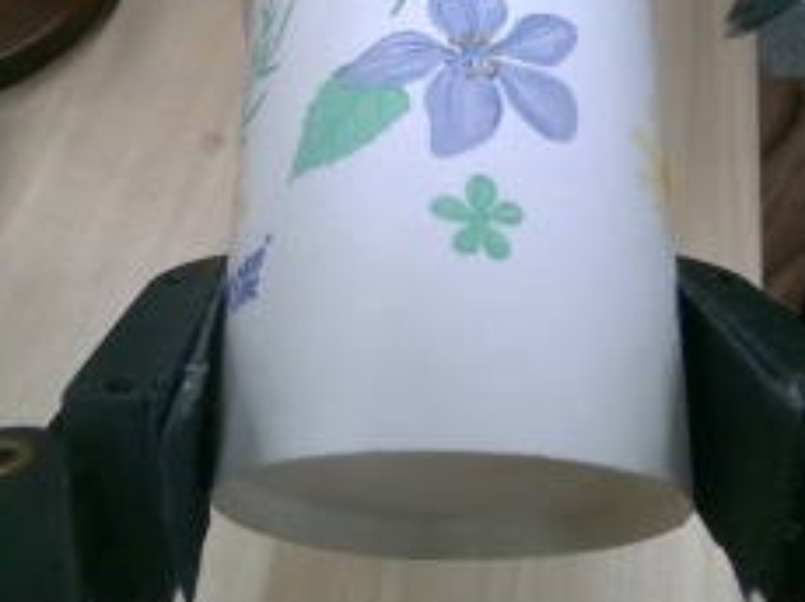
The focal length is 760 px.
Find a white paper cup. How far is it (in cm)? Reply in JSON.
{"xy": [456, 404], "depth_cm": 6.3}
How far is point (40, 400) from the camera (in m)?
0.162
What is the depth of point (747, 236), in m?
0.210
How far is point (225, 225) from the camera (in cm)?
18.7
